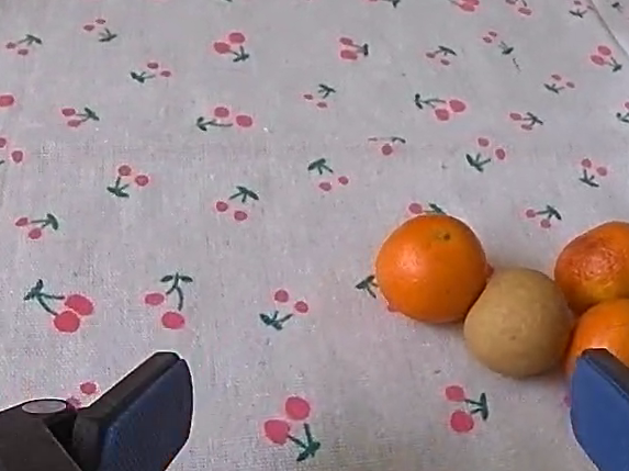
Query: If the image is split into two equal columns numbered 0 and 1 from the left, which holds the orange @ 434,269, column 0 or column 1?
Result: column 1
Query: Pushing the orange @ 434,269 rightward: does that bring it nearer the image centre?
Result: no
